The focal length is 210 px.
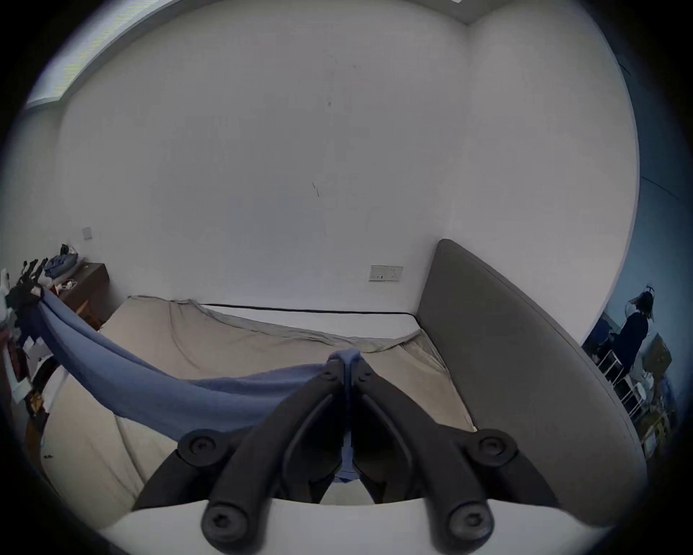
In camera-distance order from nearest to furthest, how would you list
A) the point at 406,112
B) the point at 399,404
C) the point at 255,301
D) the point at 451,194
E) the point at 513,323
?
the point at 399,404 → the point at 513,323 → the point at 406,112 → the point at 451,194 → the point at 255,301

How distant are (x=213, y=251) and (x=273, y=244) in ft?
1.079

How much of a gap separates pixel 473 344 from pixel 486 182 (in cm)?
70.7

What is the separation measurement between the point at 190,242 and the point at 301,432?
1.142 meters

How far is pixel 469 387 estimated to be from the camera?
0.649 metres

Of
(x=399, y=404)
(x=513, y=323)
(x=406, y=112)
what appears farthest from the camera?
(x=406, y=112)

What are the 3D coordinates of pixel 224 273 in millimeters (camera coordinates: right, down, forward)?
(-640, -25, 958)

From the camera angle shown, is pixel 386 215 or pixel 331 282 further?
pixel 331 282

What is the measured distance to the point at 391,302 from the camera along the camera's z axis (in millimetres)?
1174

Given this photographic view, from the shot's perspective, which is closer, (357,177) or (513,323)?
(513,323)

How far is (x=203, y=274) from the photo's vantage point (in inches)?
37.15

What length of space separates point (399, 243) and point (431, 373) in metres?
0.641

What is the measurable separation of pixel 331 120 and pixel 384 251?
652 mm

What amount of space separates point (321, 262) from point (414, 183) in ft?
1.899

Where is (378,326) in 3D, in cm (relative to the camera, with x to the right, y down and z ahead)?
(17.6, 26.2, 108.5)

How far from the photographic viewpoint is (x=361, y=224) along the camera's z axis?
0.921 metres

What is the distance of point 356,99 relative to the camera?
634mm

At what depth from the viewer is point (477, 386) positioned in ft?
1.992

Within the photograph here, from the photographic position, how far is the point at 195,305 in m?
0.987

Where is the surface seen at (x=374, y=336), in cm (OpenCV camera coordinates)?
(14.3, 29.5, 101.0)

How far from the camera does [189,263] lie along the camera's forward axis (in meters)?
0.902

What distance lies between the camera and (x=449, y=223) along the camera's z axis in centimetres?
94.1
